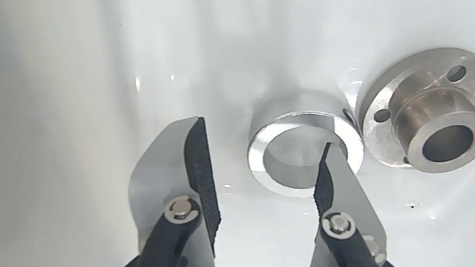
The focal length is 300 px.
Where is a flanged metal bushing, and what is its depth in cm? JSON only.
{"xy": [432, 115], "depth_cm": 10.5}
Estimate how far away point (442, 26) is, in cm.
10.7
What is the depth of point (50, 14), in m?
0.109
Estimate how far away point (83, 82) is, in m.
0.126
